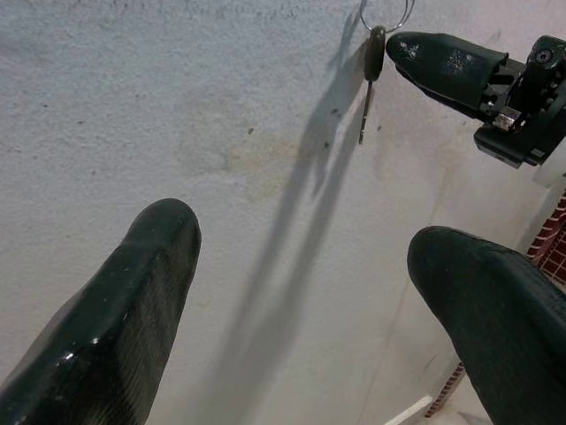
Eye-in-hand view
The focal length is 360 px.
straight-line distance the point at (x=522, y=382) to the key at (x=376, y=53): 0.234 m
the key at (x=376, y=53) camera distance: 0.247 m
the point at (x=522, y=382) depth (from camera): 0.063 m
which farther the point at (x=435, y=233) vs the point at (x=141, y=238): The point at (x=435, y=233)
